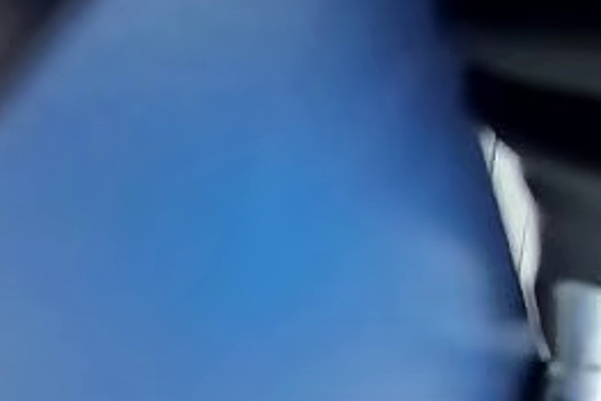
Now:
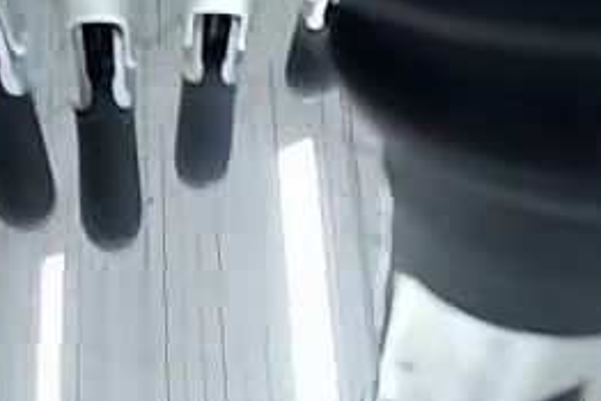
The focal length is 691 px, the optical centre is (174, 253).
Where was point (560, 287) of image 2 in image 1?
on the gripper
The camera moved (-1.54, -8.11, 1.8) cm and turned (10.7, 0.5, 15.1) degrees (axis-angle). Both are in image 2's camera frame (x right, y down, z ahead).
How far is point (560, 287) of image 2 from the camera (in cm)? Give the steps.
Same point in image 1: it moves with the camera, so can't triangulate
Estimated depth: about 6.9 cm
